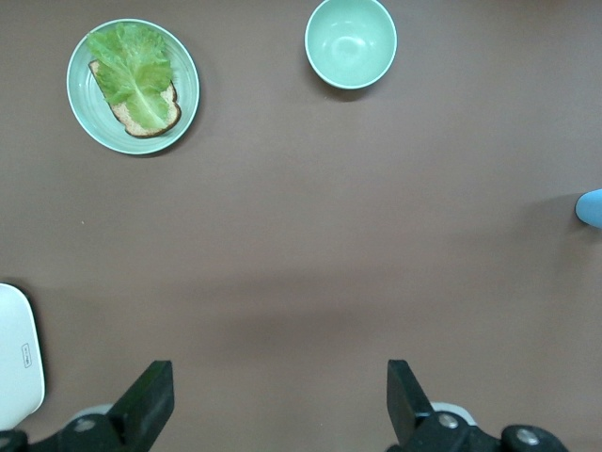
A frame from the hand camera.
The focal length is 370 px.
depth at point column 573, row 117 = 600mm
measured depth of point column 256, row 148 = 591mm
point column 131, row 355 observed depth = 628mm
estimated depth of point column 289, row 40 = 572mm
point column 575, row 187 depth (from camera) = 615mm
